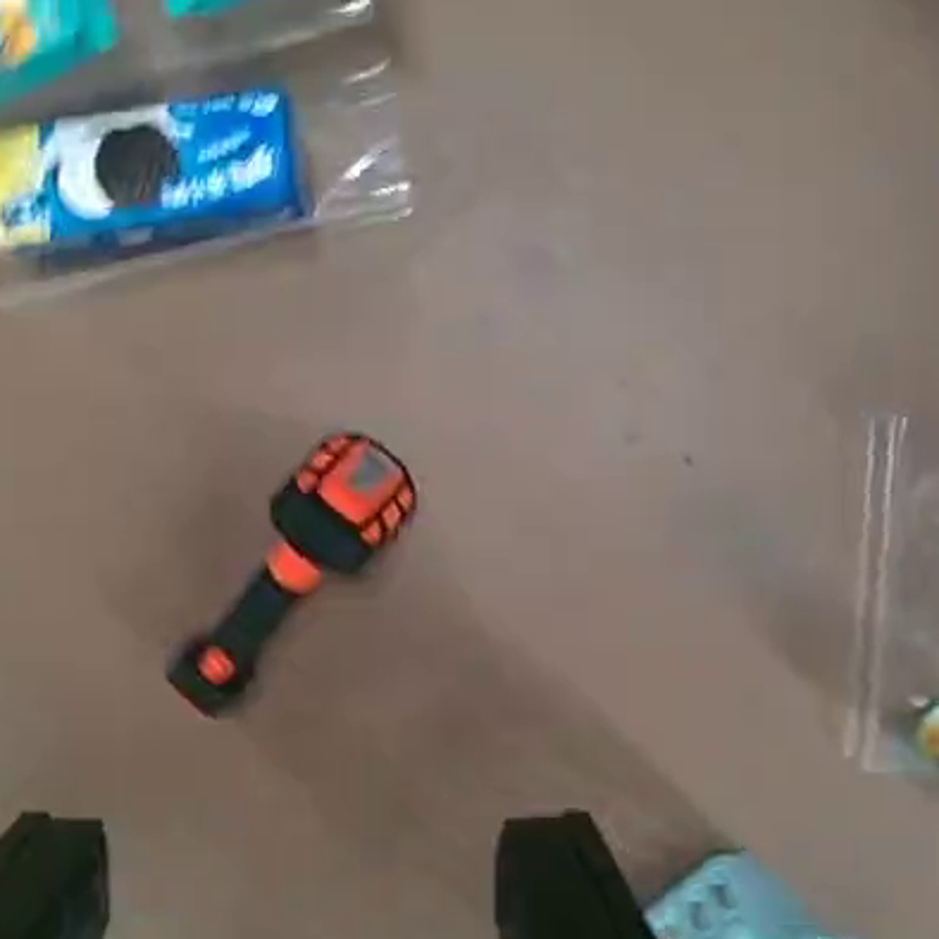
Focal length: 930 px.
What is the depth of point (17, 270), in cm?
61.9
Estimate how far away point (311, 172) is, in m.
0.587
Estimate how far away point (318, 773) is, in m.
0.651
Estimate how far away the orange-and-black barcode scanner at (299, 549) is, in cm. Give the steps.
Actual span ≈ 19.8 cm
Edges: (173, 680), (392, 454)
Span in the image = sqrt((392 - 173)^2 + (680 - 454)^2) = 315 px
Distance from the camera = focal length * actual span / span in the image = 930 * 19.8 / 315 = 58.5 cm
